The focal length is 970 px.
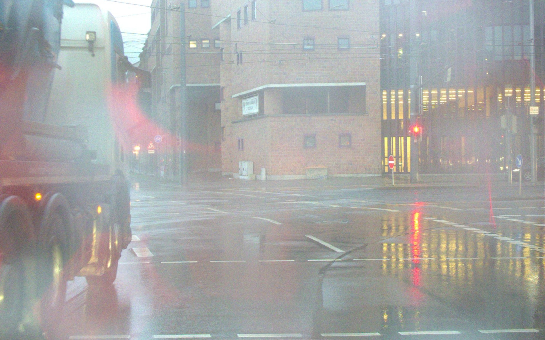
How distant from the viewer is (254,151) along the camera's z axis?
7374cm

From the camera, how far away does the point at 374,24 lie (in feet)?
218

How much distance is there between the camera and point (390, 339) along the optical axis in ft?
26.9

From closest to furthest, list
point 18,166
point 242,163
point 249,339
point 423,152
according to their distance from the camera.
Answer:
point 18,166 < point 249,339 < point 423,152 < point 242,163

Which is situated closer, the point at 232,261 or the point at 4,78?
the point at 4,78

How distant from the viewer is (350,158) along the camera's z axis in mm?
66504

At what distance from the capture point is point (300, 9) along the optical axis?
66580 millimetres

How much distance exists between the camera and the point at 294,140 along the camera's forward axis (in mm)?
66728

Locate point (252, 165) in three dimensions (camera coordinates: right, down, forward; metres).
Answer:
(-1.39, -0.12, 72.74)

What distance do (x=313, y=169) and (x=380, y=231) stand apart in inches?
243

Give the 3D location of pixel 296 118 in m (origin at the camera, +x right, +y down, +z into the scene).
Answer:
(1.79, -3.29, 66.70)

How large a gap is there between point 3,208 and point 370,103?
206 ft

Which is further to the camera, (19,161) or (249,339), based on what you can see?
(249,339)

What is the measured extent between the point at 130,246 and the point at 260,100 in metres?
60.8

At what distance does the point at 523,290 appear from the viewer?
41.9 metres

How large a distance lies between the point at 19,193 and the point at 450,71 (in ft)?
156

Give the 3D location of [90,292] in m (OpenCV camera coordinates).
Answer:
(-1.94, 1.36, 10.52)

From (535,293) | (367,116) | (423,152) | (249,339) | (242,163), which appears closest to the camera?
(249,339)

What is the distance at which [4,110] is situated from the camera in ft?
20.4

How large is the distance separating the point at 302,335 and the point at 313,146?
5859 centimetres

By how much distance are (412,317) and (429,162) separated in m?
56.9

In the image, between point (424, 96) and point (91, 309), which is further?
point (424, 96)

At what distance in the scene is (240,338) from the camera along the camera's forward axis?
7950mm
